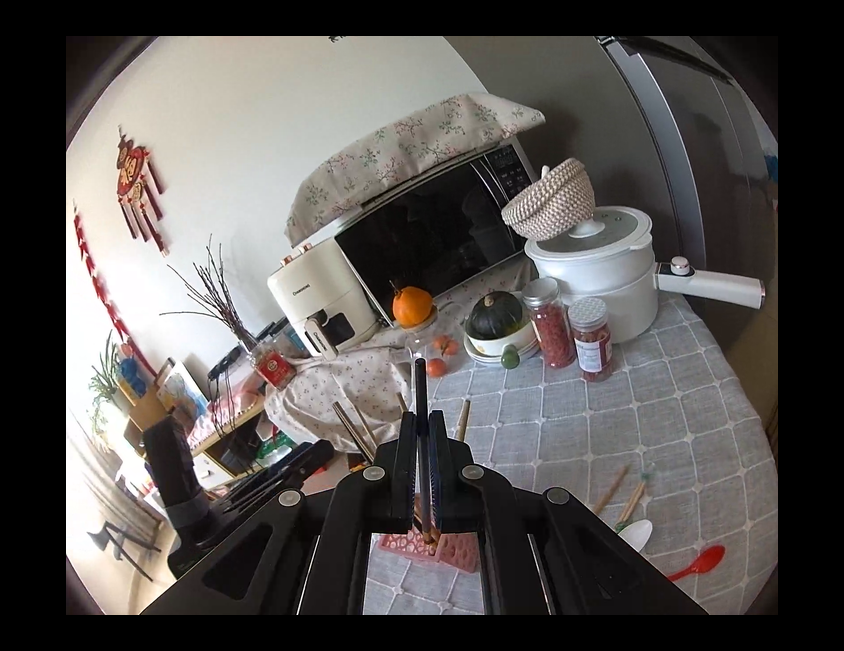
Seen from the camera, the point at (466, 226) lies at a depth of 546 mm.
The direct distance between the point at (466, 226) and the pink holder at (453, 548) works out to 571 mm.
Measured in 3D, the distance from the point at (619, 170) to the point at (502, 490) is 660 mm.
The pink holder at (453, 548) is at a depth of 223 mm.
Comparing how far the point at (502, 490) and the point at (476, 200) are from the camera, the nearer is the point at (502, 490).
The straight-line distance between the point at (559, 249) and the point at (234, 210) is 1010 mm.
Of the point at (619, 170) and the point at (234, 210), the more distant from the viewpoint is the point at (234, 210).
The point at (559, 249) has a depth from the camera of 362 mm.
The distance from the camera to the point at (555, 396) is 389 mm.
